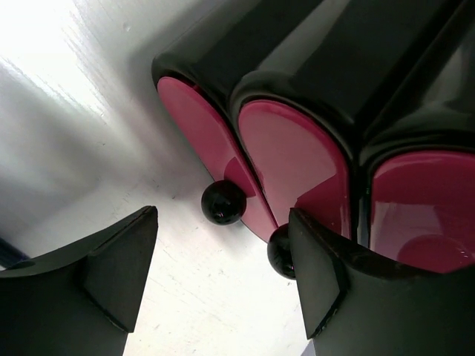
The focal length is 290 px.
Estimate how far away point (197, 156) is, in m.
0.21
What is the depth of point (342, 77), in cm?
9.2
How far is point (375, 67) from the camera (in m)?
0.09
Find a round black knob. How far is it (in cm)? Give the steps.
Location: (223, 199)
Opposite edges: (201, 202), (246, 202)
Span in pixels = 246 - 201 = 45 px
Real span ~ 2.9 cm
Distance from the camera = focal length * real span / span in pixels = 290 * 2.9 / 45 = 18.7 cm
